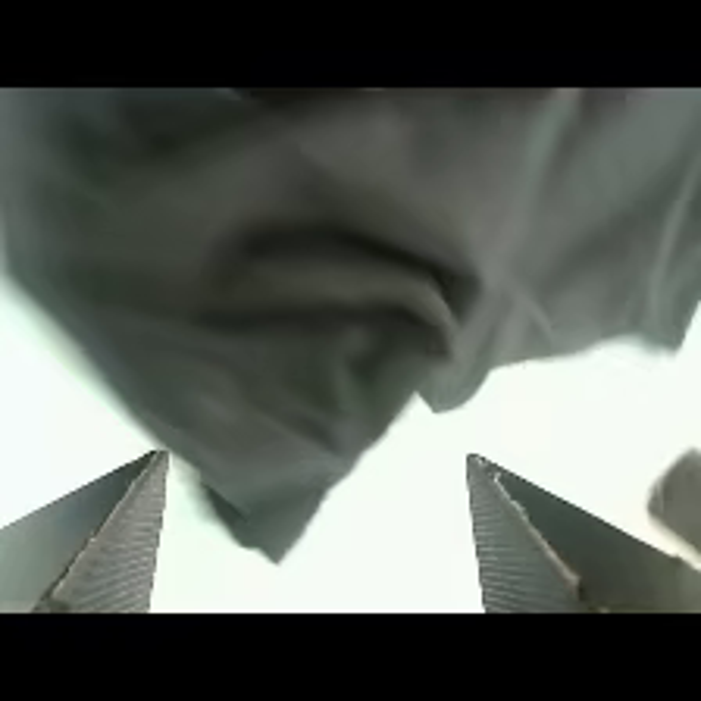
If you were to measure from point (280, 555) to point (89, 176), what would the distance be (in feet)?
0.643

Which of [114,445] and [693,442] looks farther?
[693,442]

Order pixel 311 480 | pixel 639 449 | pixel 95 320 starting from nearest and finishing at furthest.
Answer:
pixel 95 320 → pixel 311 480 → pixel 639 449

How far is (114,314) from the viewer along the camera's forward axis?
24.9cm

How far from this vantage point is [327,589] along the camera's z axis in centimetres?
38.2

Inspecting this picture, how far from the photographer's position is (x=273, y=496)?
1.089 feet

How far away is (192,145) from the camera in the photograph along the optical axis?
0.804 feet

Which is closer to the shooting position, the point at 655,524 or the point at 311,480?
the point at 311,480

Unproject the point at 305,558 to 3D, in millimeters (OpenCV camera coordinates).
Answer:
(-10, 94, 362)

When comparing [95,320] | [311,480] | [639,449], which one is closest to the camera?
[95,320]

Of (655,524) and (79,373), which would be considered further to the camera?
(655,524)

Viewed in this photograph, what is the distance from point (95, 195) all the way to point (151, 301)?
4.2 centimetres

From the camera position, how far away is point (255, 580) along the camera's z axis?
1.124 ft

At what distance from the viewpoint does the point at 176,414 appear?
11.10 inches

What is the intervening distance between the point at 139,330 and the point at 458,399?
20.3 centimetres

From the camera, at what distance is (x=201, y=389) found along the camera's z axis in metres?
0.286

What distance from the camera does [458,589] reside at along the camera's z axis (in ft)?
1.564

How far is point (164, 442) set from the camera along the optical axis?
28.1 centimetres

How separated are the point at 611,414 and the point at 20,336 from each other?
1.433 feet

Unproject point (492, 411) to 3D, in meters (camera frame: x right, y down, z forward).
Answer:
(0.096, 0.028, 0.435)

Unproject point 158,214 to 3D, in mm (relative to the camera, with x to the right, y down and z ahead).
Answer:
(-55, -49, 247)

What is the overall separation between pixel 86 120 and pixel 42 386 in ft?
0.276

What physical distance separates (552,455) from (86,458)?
33.7 centimetres
